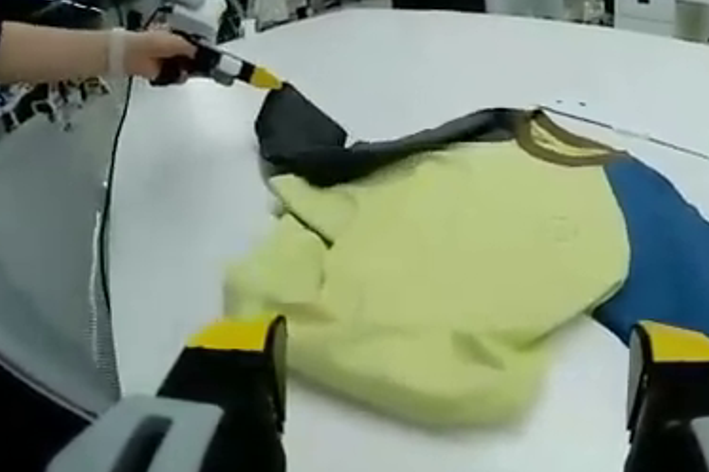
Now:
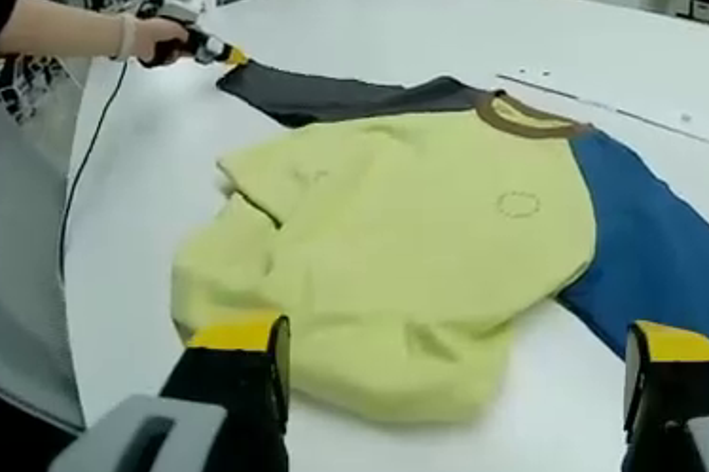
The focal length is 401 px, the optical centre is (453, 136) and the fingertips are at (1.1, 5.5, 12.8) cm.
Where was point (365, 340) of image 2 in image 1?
[415, 349]
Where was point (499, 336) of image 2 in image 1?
[539, 347]
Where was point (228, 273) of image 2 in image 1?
[281, 287]
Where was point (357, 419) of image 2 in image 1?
[405, 424]
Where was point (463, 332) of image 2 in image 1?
[507, 343]
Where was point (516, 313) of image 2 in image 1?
[555, 326]
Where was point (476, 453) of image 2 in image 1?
[512, 456]
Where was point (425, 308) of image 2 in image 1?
[471, 320]
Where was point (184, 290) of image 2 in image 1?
[237, 302]
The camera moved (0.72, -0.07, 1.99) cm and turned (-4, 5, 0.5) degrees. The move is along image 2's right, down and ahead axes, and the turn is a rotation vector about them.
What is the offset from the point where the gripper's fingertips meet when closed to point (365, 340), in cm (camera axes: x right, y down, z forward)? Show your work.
Same point in image 1: (415, 349)
Lens distortion: significant, but it mostly cancels in the depth
With the camera's turn undone = (415, 349) rotated by (4, -5, -0.5) degrees = (383, 317)
Shift in y = 317 − 340 = -23 px
Pixels from centre = 317 − 136 = 181 px
Depth = (focal length × move down − pixels from centre × move ahead) / shift = (401 × (-0.07) − 181 × 1.99) / (-23) = (-28.07 − 360.19) / (-23) = -388.26 / (-23) = 16.9 cm
Right of the camera ≈ -4.2 cm
Down from the camera ≈ 9.6 cm
From the fingertips = (right, down, depth) − fingertips = (-4.2, 9.6, 16.9) − (1.1, 5.5, 12.8) = (-5.3, 4.1, 4.1) cm
Between the fingers? no
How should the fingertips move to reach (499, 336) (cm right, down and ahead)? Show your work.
Same point in image 1: (539, 347)
Lens distortion: too large to triangulate
Estimated depth ≈ 19.0 cm
Right of the camera ≈ 2.4 cm
Down from the camera ≈ 10.4 cm
From the fingertips = (right, down, depth) − fingertips = (2.4, 10.4, 19.0) − (1.1, 5.5, 12.8) = (1.3, 4.9, 6.2) cm
Between the fingers? no
